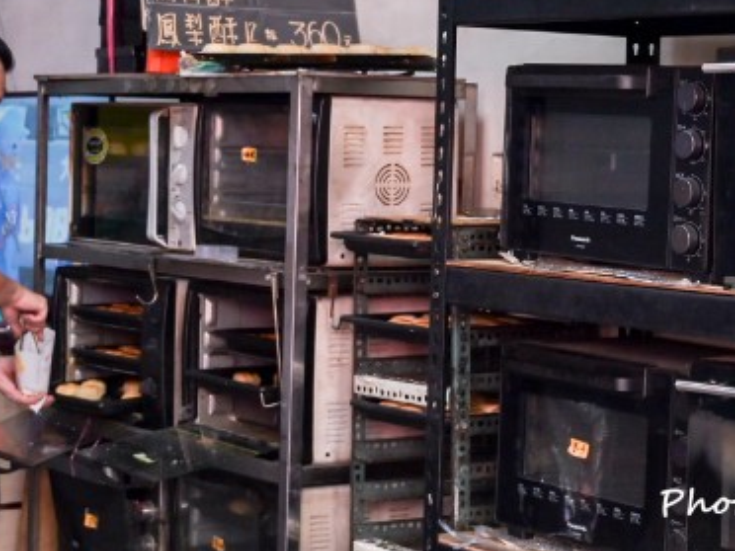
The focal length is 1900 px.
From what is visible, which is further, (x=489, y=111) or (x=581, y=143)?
(x=489, y=111)

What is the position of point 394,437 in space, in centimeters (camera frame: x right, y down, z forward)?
(6, 35, 417)

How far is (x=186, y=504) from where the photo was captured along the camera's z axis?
4.51 m

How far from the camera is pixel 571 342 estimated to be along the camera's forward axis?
3.56 m

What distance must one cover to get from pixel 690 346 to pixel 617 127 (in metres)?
0.52

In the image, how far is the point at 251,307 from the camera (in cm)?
450

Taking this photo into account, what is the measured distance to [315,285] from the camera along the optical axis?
13.5 ft

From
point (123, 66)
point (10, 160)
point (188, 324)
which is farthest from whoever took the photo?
point (10, 160)

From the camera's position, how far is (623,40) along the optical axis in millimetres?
4236

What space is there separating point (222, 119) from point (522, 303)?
4.23 feet

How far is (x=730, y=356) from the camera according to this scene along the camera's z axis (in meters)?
3.14

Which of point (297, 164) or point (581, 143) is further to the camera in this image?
point (297, 164)

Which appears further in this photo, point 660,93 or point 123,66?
point 123,66

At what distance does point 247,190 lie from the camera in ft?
14.3

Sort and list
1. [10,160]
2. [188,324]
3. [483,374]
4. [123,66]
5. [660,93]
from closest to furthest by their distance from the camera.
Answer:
1. [660,93]
2. [483,374]
3. [188,324]
4. [123,66]
5. [10,160]

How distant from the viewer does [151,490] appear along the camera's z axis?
4.58 metres

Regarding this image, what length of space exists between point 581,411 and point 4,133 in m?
3.65

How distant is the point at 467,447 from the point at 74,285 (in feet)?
5.23

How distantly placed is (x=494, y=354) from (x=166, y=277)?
105cm

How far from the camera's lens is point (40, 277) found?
5101 mm

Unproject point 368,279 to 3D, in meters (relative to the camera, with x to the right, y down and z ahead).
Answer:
(0.00, 0.01, 4.08)

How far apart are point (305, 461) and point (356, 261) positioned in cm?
46

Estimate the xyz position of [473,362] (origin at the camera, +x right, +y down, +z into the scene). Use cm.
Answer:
(21, 17, 378)
